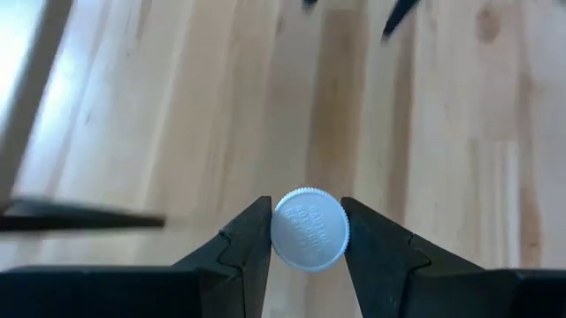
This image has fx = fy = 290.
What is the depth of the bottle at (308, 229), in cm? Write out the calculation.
Real size ≈ 2.6 cm
Endpoints: (281, 257), (337, 201)
Size in the image = √((337 − 281)² + (257 − 201)²) = 79 px
Distance = focal length × real size ÷ size in the image = 290 × 2.6 ÷ 79 = 9.5 cm
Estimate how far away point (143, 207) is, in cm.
24.9
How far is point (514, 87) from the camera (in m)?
0.25
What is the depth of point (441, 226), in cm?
23.0
